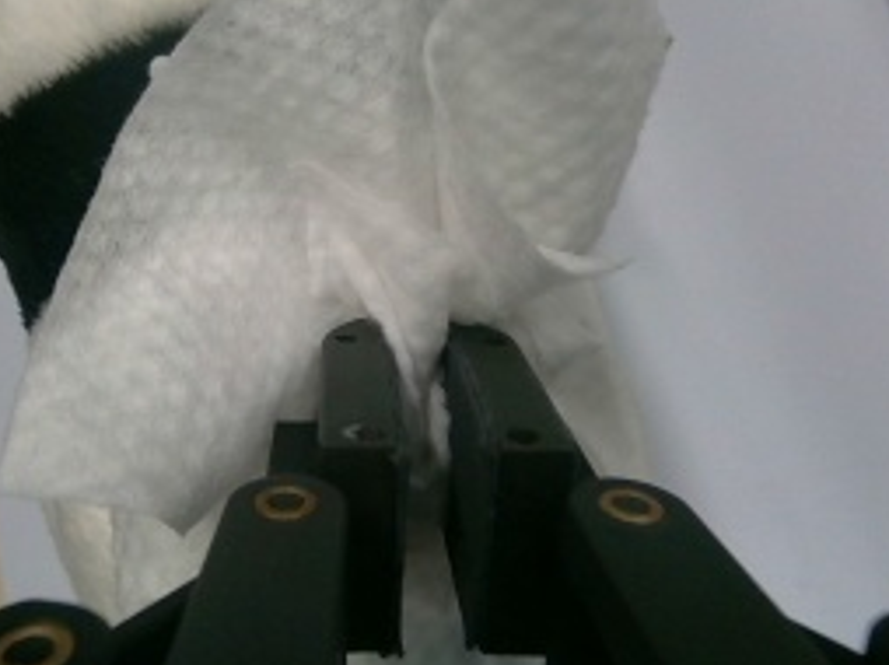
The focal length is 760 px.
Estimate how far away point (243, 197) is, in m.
0.107
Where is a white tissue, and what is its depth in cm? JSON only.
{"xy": [376, 148], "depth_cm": 10.6}
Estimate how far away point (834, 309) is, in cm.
22.9
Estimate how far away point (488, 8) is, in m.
0.092
